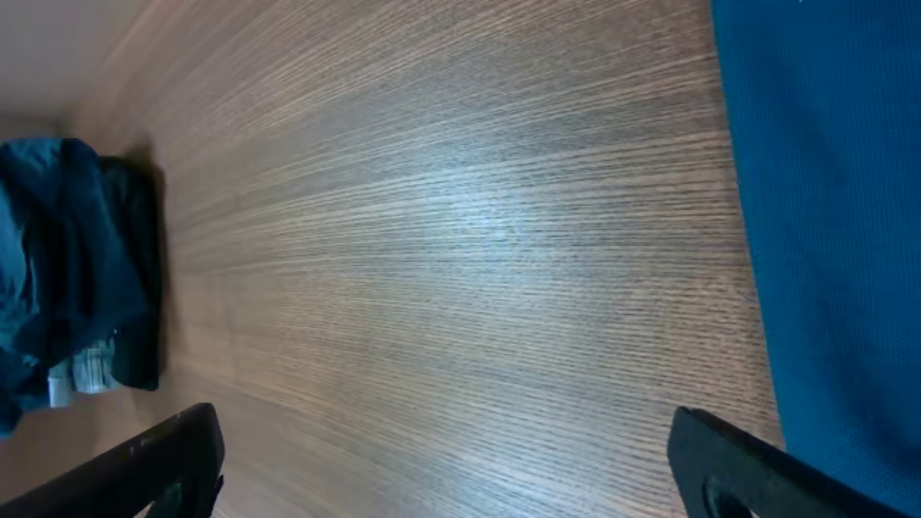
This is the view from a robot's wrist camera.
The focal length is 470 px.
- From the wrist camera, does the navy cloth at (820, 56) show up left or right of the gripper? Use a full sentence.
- Compared with the jaws, the navy cloth at (820, 56) is off to the right.
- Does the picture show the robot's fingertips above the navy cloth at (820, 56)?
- No.
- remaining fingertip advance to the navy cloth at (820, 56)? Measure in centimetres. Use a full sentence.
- Counting only the direction the gripper points, the navy cloth at (820, 56) is ahead of the jaw tips by 6.3 centimetres.
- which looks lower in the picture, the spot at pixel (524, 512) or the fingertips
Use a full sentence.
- The spot at pixel (524, 512) is lower in the picture.
